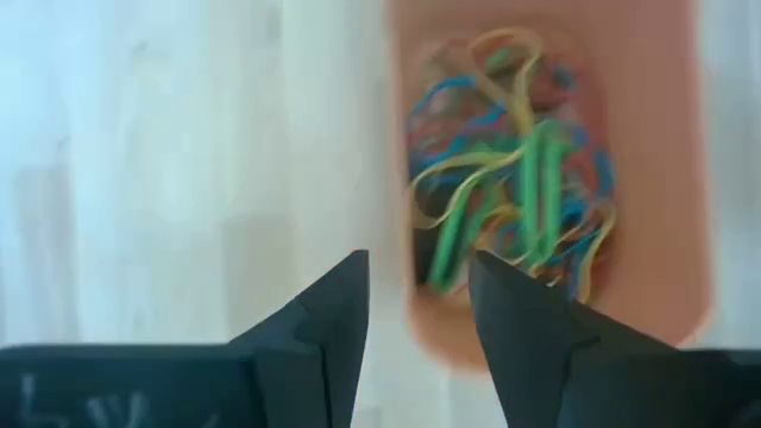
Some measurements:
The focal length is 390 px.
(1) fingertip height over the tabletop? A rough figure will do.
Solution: 6 inches.
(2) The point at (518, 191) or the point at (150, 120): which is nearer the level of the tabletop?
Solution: The point at (150, 120).
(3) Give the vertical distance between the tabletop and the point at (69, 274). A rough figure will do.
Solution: 0 inches.
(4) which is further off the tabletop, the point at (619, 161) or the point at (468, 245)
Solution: The point at (619, 161).
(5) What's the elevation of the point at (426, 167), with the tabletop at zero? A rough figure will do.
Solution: 1 inch.
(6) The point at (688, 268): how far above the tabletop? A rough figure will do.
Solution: 3 inches.
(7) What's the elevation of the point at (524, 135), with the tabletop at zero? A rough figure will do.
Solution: 1 inch.
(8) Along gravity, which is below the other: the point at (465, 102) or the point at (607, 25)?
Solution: The point at (465, 102).
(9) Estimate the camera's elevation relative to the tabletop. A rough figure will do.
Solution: 10 inches.
